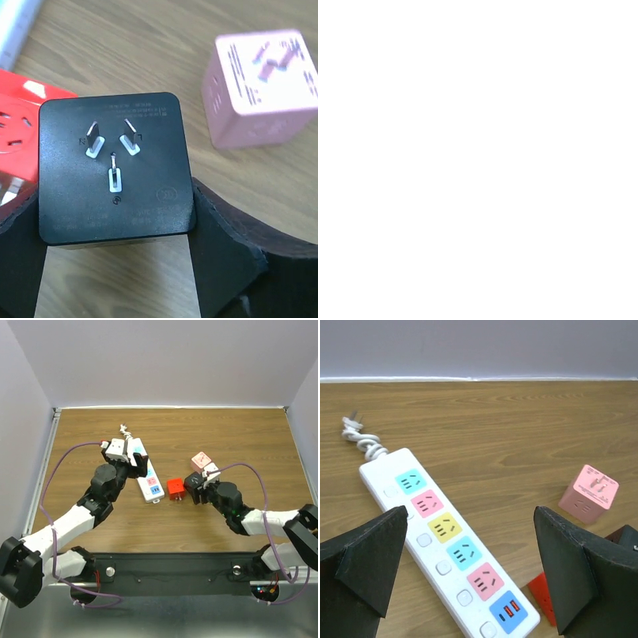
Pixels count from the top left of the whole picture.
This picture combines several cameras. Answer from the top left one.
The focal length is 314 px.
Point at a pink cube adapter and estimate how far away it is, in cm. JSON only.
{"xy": [263, 84], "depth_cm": 19.4}
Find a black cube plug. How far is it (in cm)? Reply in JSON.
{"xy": [111, 168], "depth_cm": 12.3}
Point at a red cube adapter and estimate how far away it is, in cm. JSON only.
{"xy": [3, 131], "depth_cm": 17.4}
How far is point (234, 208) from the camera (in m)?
0.10
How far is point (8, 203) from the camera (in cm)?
11.3
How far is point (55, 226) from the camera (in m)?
0.12
